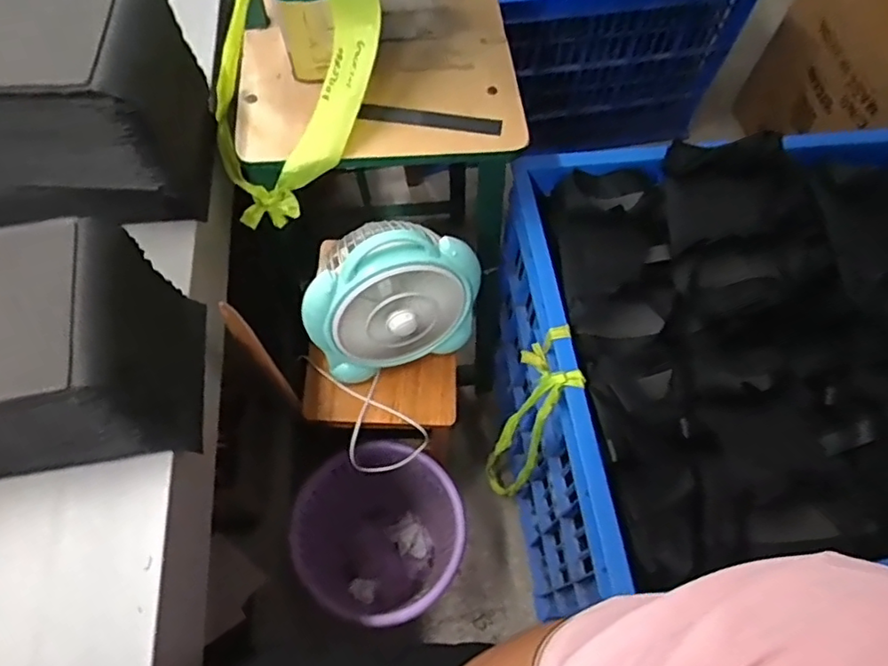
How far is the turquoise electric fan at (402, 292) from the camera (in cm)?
83.9
